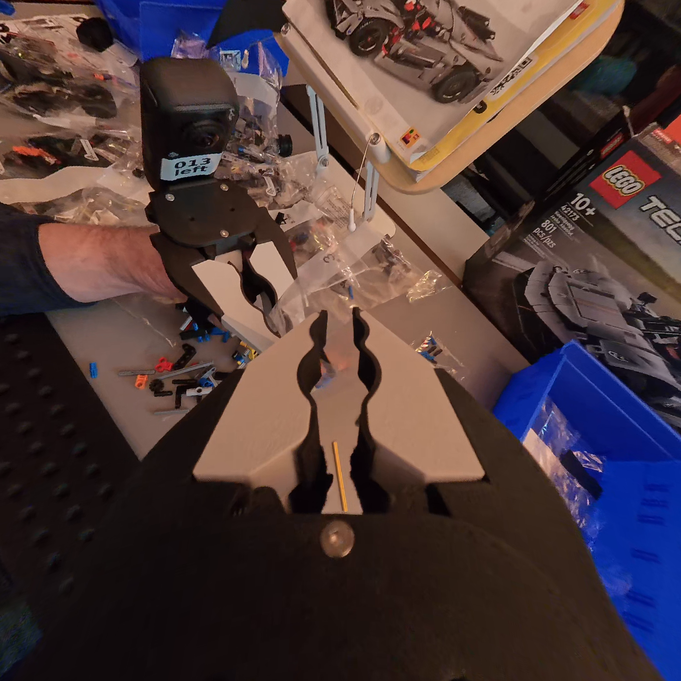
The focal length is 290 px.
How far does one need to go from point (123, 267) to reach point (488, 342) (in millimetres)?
489

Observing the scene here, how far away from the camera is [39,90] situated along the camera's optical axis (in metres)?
0.38

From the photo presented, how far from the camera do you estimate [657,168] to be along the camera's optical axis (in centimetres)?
27.6

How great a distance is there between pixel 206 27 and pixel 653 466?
933 mm

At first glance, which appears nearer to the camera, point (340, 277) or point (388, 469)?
point (388, 469)

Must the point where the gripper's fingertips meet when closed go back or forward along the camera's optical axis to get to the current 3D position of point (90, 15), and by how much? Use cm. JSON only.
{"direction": "forward", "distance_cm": 36.4}

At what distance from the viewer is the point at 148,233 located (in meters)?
0.23

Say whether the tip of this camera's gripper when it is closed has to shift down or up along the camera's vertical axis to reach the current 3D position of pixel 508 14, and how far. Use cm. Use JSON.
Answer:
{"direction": "up", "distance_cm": 28.1}

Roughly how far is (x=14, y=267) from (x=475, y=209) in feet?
6.74

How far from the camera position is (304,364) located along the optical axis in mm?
97

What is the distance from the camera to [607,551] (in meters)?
0.34

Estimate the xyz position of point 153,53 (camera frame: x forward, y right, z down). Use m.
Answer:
(0.456, -0.298, -0.458)

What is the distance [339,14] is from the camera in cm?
30.7

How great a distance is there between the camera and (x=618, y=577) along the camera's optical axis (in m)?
0.30

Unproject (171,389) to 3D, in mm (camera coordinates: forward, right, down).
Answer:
(310, -183, 53)

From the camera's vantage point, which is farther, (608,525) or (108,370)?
(608,525)

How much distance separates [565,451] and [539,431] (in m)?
0.05

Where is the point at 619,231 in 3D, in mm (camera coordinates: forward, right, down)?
(318, 310, -121)

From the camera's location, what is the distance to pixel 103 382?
0.29 metres

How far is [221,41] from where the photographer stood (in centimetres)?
46.3

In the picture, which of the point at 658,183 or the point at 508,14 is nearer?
the point at 508,14

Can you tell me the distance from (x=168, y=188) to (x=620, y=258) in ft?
1.51

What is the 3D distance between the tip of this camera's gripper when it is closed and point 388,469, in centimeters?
9.5

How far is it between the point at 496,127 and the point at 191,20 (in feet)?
1.69

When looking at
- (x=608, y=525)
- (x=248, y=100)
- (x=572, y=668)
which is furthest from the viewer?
(x=248, y=100)

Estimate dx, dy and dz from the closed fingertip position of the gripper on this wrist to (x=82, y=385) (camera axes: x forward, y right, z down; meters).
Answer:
(0.126, -0.252, 0.059)

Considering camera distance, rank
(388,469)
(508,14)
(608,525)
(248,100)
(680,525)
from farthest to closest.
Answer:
(248,100) > (608,525) > (680,525) > (508,14) > (388,469)
